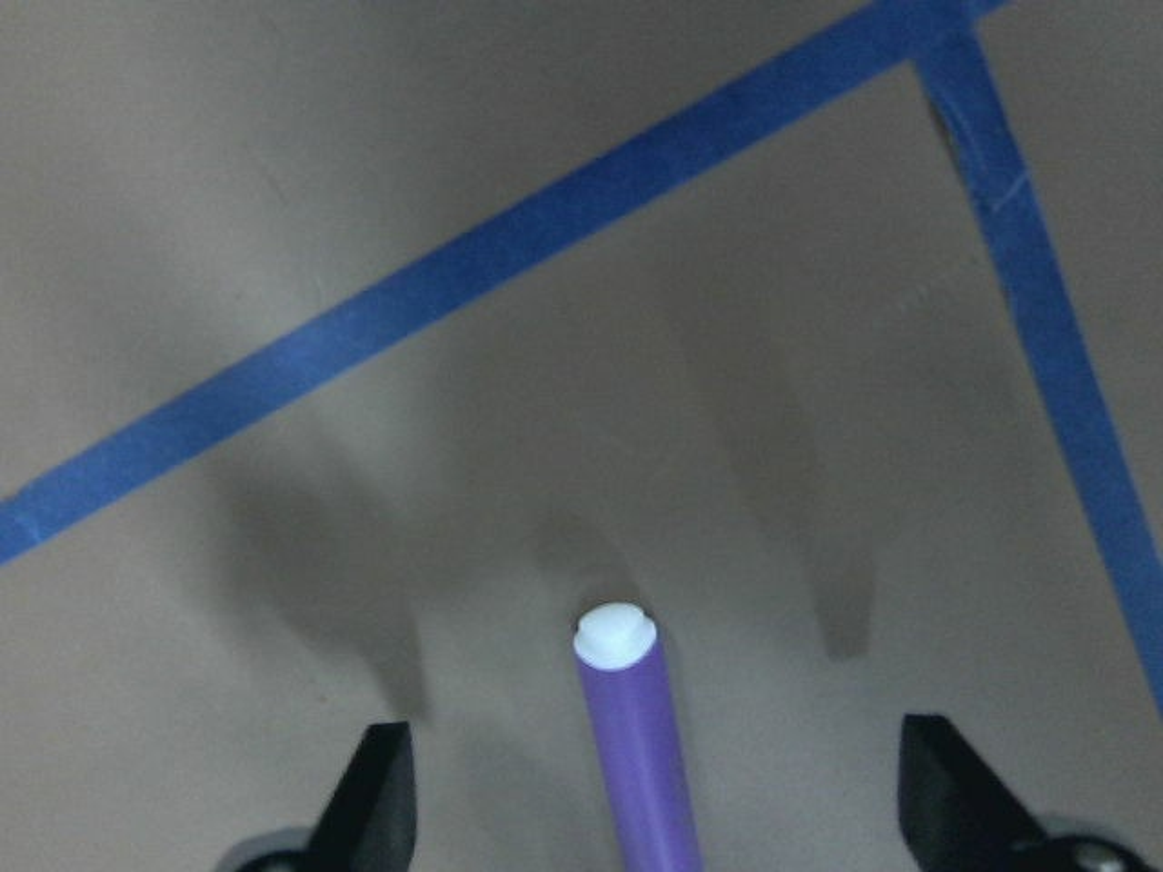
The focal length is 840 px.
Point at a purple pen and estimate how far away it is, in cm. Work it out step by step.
Pixel: (615, 644)
Edges: (599, 749), (677, 732)
Size in pixels = sqrt((677 - 599)^2 + (749 - 732)^2) = 80 px
Actual size: about 1.5 cm
Distance from the camera = focal length * actual size / size in pixels = 840 * 1.5 / 80 = 15.8 cm
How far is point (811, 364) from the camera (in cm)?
14.4
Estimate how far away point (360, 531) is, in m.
0.150
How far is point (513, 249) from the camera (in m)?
0.136
